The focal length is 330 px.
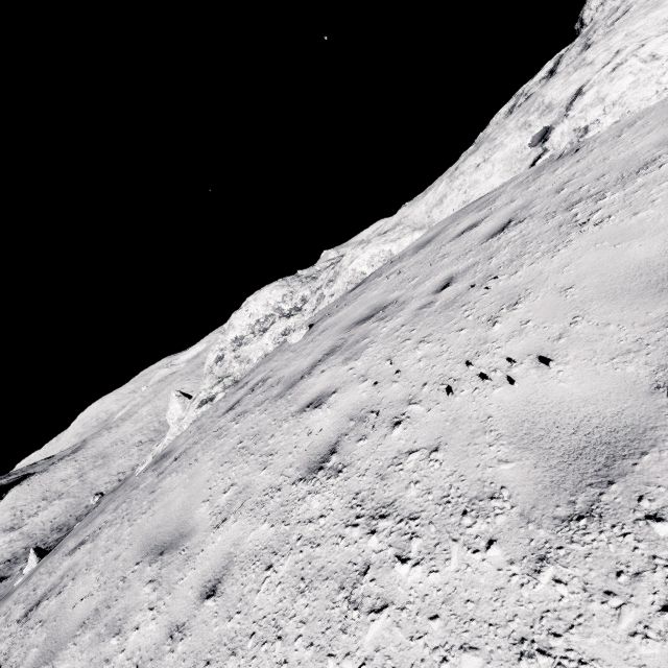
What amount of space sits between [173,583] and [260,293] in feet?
31.8

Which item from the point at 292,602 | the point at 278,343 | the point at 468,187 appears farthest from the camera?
the point at 278,343

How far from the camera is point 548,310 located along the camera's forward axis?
2.84 metres

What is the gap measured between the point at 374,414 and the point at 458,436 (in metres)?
0.98

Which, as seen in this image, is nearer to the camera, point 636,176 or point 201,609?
point 201,609

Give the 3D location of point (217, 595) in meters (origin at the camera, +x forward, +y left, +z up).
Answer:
(2.82, 0.98, -2.20)

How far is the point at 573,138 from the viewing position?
5.96m

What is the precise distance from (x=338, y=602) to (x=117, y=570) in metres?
3.69

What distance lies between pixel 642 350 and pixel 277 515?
308 cm

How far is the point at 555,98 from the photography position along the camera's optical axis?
23.3ft

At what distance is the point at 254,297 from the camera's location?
12.1 meters

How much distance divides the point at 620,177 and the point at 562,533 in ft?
13.6

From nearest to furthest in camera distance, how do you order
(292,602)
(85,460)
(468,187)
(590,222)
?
1. (292,602)
2. (590,222)
3. (468,187)
4. (85,460)

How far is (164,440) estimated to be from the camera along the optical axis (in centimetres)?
936

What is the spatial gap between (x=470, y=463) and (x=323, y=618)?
4.43 ft

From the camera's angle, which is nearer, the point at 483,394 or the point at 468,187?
the point at 483,394

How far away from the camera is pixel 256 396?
247 inches

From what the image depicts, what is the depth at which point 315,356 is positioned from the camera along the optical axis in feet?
18.9

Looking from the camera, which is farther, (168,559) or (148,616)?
(168,559)

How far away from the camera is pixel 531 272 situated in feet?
11.2

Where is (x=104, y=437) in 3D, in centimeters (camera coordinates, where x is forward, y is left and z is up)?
(6631, 4549, -2062)

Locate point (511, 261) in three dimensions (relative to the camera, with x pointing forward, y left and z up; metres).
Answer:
(3.91, -2.08, 0.85)

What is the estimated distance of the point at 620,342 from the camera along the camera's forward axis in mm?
2201
